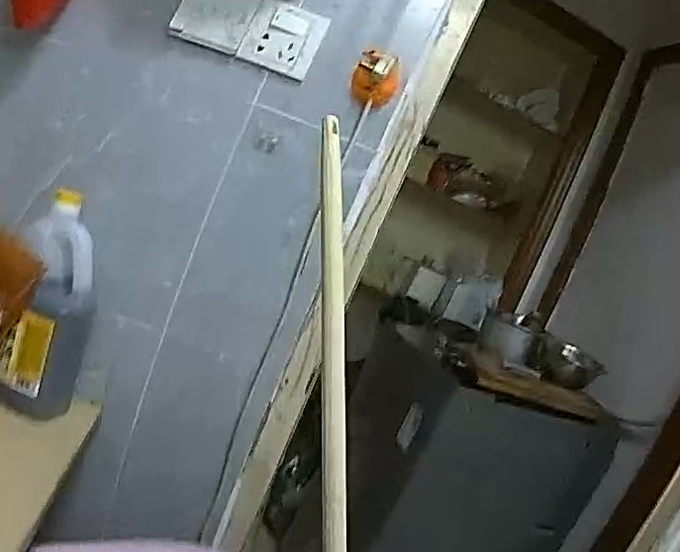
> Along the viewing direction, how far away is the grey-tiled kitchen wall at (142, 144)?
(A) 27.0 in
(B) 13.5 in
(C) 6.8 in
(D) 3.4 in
A
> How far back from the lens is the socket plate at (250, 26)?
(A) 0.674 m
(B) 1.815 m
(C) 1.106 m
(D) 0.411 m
A
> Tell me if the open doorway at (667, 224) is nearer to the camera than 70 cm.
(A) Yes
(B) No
B
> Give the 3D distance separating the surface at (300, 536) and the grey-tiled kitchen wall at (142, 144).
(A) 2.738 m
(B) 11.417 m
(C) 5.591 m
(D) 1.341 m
D
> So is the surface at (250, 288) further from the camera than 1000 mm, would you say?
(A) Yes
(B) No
B
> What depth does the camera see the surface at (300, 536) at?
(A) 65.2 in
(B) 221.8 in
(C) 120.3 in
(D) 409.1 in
A
